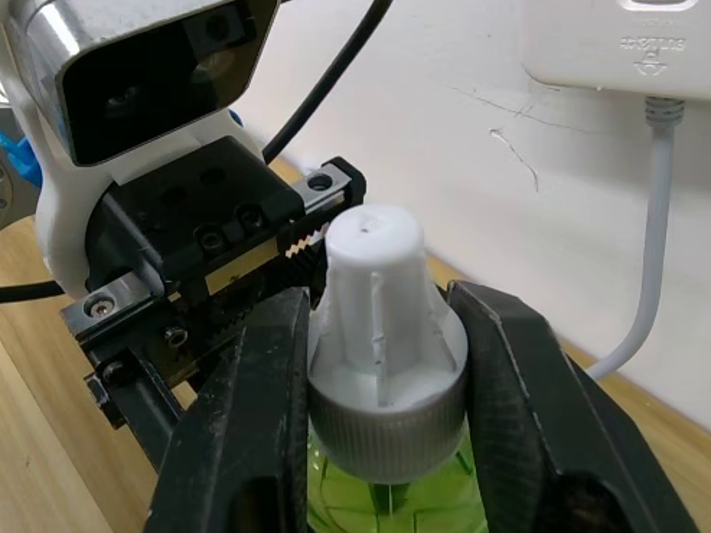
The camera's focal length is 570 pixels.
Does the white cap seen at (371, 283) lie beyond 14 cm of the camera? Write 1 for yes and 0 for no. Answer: 0
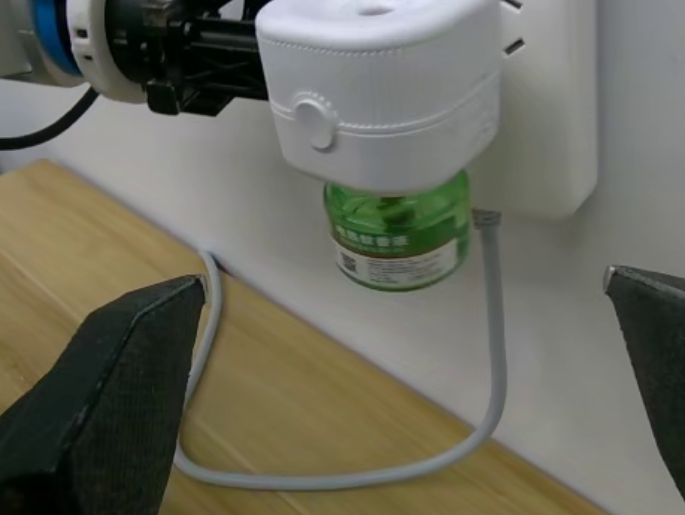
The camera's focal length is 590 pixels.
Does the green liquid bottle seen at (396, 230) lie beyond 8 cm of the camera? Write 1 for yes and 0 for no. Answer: 1
